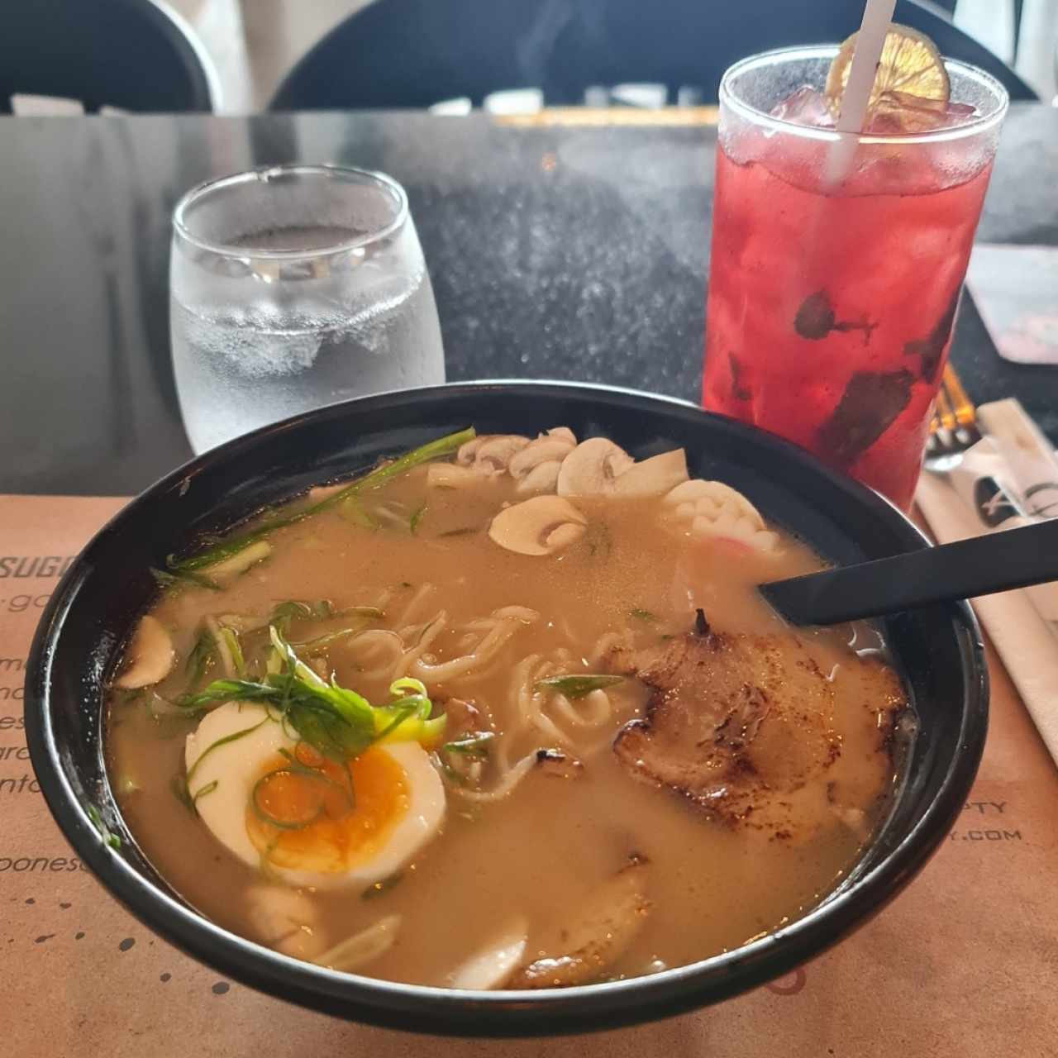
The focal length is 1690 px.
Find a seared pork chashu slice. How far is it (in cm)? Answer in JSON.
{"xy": [760, 729], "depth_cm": 37.9}
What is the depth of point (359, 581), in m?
0.426
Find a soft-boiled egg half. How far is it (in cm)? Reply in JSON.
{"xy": [309, 801], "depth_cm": 36.1}
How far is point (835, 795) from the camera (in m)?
0.366
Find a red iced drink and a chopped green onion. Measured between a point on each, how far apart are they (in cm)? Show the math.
Red iced drink: pixel (842, 264), depth ≈ 42.2 cm
Chopped green onion: pixel (314, 509), depth ≈ 44.4 cm
Offset across the image ≈ 14.8 cm
Depth offset = 44.4 - 42.2 = 2.2 cm
Total distance = sqrt(offset across the image^2 + depth offset^2) = sqrt(14.8^2 + 2.2^2) = 15.0 cm
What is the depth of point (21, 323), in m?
0.579
